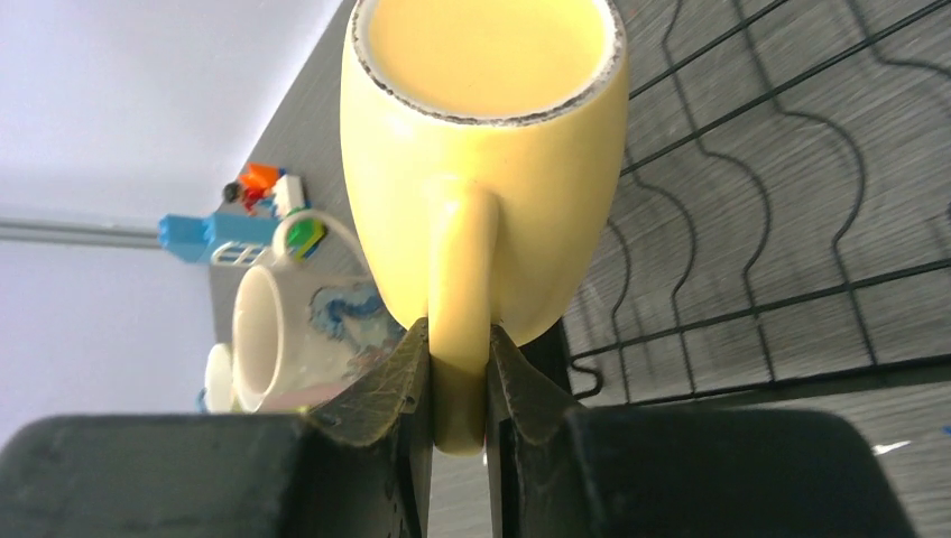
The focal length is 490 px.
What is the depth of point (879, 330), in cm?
19.9
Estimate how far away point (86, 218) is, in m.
0.821
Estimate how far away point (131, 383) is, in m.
0.804
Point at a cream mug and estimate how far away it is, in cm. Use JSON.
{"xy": [483, 81], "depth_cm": 8.9}
